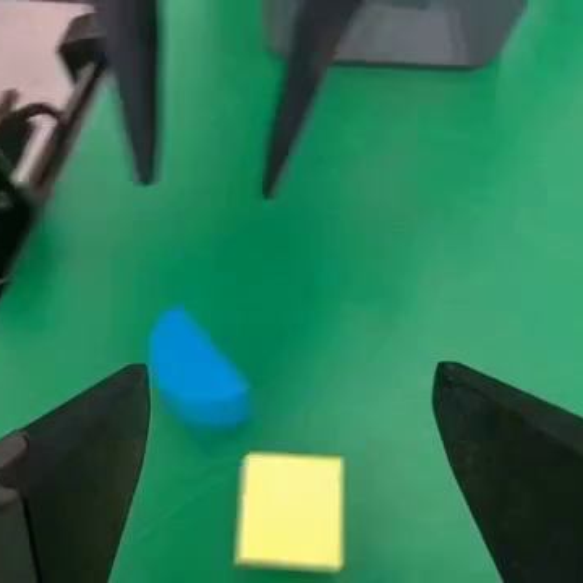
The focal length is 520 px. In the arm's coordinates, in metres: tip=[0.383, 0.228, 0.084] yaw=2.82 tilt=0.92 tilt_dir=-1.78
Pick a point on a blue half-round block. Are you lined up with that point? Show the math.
Blue half-round block: pixel (196, 368)
Spot straight below the gripper: (301, 462)
Gap right in the image ≈ -0.032 m
Gap up in the image ≈ 0.026 m
Image right, in the arm's axes = (cos(yaw), sin(yaw)) = (cos(2.82), sin(2.82)) = (-0.949, 0.316)
Image up, in the arm's axes = (-sin(yaw), cos(yaw)) = (-0.316, -0.949)
Move = gap right · image right + gap up · image up = -0.032 · (-0.949, 0.316) + 0.026 · (-0.316, -0.949) = (0.022, -0.035) m
New position = tip + move = (0.383, 0.228) + (0.022, -0.035) = (0.405, 0.193) m
Distance to move = √(0.022² + (-0.035)²) = 0.041 m
Lined up (within 0.02 m)? 0.041 ≥ 0.02, so no
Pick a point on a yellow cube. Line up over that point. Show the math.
Yellow cube: pixel (289, 510)
Spot straight below the gripper: (301, 462)
Gap right in the image ≈ -0.006 m
Gap up in the image ≈ -0.015 m
Image right, in the arm's axes = (cos(yaw), sin(yaw)) = (cos(2.82), sin(2.82)) = (-0.949, 0.316)
Image up, in the arm's axes = (-sin(yaw), cos(yaw)) = (-0.316, -0.949)
Move = gap right · image right + gap up · image up = -0.006 · (-0.949, 0.316) + (-0.015) · (-0.316, -0.949) = (0.010, 0.012) m
New position = tip + move = (0.383, 0.228) + (0.010, 0.012) = (0.393, 0.240) m
Distance to move = √(0.010² + 0.012²) = 0.016 m
Lined up before moving (within 0.02 m)? 0.016 < 0.02, so yes
